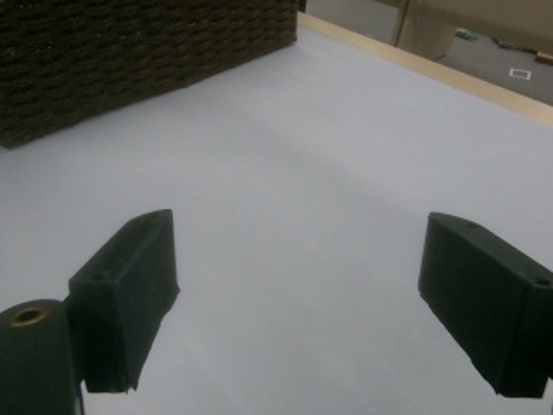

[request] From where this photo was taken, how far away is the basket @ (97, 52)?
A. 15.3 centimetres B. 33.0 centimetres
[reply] B
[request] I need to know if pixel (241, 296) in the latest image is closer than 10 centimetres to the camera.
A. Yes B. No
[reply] B
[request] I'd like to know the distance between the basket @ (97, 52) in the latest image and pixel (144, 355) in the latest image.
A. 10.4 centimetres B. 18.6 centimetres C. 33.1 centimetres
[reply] C
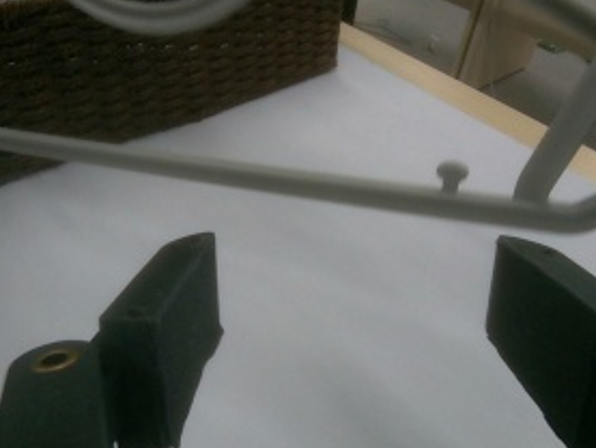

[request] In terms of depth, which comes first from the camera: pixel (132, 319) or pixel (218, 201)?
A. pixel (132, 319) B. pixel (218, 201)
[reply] A
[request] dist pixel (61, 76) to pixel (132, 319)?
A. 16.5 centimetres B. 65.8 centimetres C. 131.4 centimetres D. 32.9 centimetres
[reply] D
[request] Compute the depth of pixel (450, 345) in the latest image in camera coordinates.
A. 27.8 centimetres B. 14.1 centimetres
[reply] A
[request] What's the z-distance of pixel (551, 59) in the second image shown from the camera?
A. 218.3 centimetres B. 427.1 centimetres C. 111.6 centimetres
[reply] A
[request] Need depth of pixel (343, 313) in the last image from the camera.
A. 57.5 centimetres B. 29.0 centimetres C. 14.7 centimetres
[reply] B
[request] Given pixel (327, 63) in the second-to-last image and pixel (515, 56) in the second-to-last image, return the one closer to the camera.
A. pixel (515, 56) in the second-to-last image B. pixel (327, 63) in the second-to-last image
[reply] B
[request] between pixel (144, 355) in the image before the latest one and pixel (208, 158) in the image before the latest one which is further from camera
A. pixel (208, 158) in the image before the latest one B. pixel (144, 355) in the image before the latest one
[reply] A
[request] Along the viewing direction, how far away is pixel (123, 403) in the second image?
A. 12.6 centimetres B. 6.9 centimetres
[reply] B
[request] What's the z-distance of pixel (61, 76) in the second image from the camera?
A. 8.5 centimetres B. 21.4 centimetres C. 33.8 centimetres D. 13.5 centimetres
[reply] C
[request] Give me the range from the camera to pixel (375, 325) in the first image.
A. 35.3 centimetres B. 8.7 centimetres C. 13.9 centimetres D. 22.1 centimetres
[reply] D
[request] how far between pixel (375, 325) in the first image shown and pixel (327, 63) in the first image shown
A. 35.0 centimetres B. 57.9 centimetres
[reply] A
